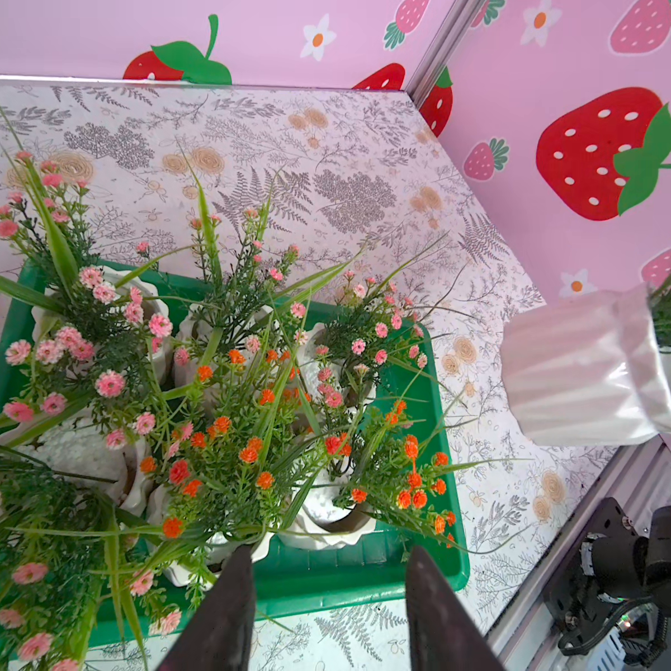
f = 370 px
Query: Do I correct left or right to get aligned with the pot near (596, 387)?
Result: The pot near (596, 387)? right.
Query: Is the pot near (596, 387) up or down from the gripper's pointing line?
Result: It's down.
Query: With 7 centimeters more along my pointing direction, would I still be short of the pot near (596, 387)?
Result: yes
